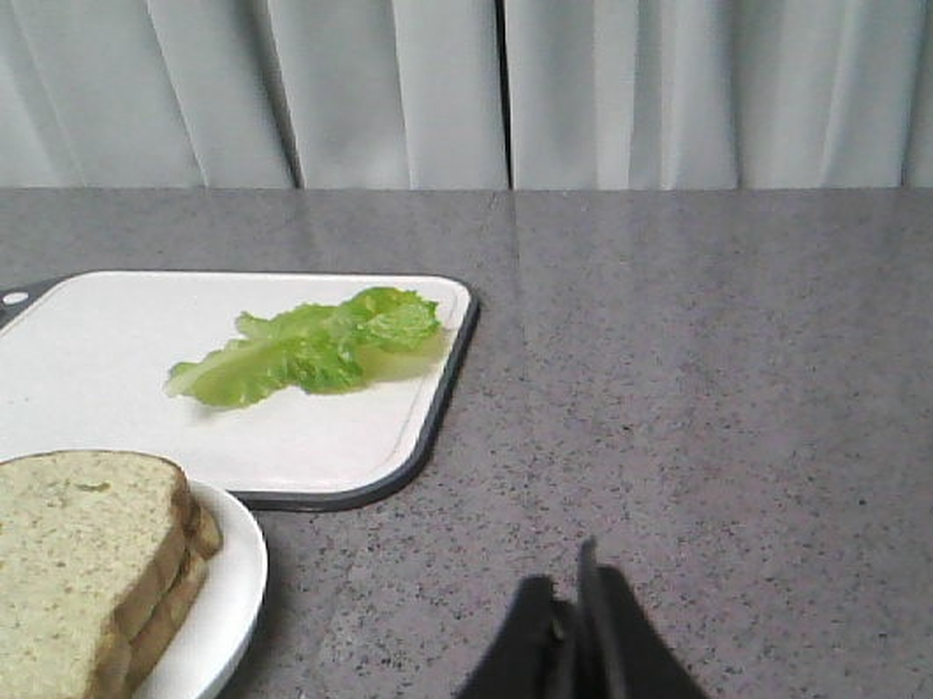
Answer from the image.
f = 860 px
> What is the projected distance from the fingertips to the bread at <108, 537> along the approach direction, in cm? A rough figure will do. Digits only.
21
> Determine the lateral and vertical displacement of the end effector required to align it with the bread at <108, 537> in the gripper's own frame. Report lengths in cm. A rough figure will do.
left: 18 and down: 10
